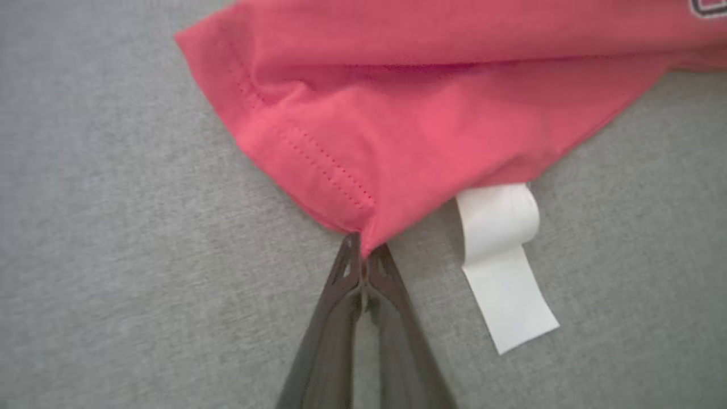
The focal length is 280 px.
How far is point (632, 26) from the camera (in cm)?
10.1
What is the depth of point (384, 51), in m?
0.10
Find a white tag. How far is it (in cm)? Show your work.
Pixel: (500, 255)
Endpoints: (491, 187), (519, 345)
Size in the image = sqrt((519 - 491)^2 + (345 - 187)^2) = 160 px
Physical size ≈ 5.9 cm
Distance = focal length * physical size / size in the image = 280 * 5.9 / 160 = 10.3 cm
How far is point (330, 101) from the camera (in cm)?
9.7
